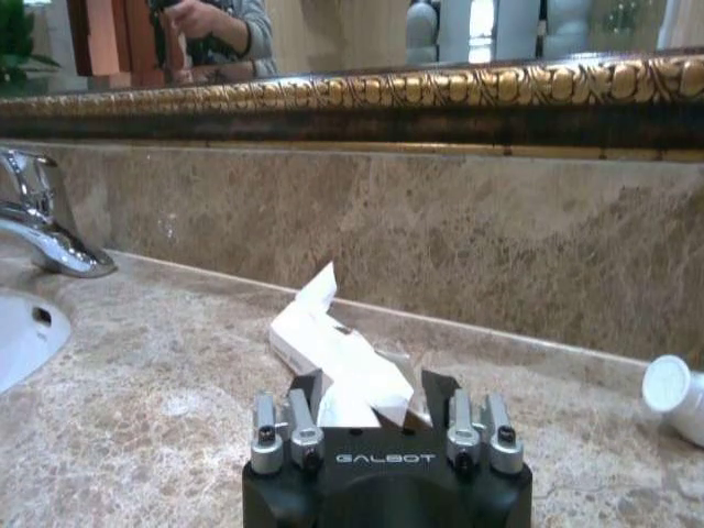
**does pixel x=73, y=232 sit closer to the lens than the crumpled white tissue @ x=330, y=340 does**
No

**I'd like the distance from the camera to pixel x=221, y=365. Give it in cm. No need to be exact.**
Approx. 30 centimetres

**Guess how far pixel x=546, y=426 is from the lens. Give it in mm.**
Approx. 234 millimetres

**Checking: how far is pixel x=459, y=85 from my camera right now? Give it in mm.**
Approx. 306 millimetres

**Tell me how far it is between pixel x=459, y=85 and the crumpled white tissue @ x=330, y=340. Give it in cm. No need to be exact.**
Approx. 20 centimetres

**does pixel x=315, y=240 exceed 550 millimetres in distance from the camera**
No

